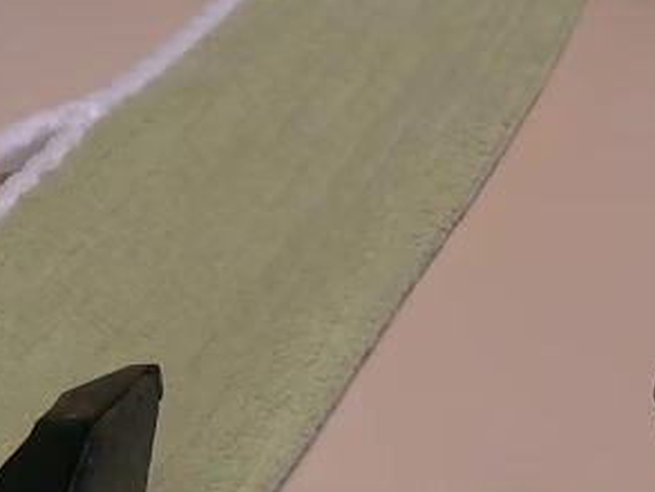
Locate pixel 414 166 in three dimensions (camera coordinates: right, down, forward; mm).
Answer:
(25, -22, 260)

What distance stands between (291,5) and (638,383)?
187 millimetres

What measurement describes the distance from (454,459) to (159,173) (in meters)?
0.12

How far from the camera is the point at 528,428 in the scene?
0.664 feet

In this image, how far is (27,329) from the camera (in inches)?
8.42

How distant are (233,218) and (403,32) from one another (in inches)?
4.30

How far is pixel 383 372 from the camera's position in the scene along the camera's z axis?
215 mm

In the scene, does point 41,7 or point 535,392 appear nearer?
point 535,392

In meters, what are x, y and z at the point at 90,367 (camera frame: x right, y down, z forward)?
(-0.056, 0.029, 0.207)

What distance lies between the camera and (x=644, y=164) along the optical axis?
0.870 feet

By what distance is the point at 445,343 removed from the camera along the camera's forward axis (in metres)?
0.22

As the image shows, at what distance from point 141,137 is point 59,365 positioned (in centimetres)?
8.2

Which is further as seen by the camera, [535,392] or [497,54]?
[497,54]

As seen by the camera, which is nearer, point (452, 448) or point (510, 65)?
point (452, 448)

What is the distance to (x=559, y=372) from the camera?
213 millimetres

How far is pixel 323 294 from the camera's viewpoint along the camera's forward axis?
0.740 ft

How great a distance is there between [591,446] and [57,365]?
4.94 inches

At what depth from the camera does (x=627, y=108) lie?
0.28 metres

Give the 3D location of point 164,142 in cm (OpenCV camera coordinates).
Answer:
(-4.8, -3.0, 26.2)

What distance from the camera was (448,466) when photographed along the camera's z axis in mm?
196

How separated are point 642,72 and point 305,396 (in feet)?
0.56
